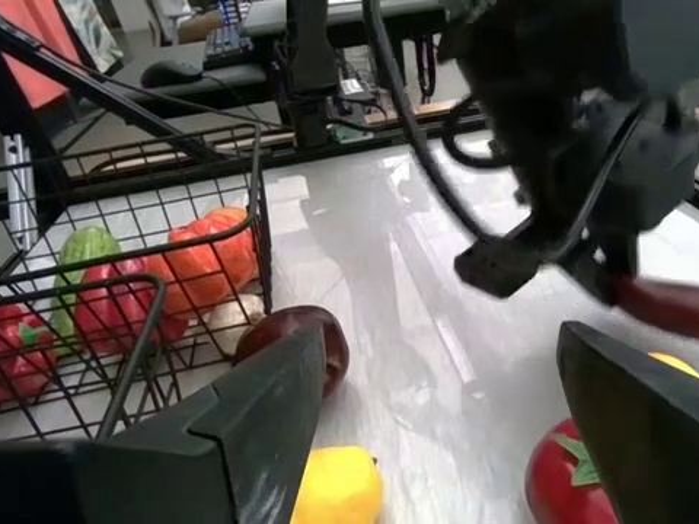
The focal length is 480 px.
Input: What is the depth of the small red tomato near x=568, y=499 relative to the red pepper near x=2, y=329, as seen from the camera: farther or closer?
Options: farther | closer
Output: closer
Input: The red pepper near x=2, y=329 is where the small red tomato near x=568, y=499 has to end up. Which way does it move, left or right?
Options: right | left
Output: left
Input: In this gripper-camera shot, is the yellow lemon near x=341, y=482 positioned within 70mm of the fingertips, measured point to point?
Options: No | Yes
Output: No
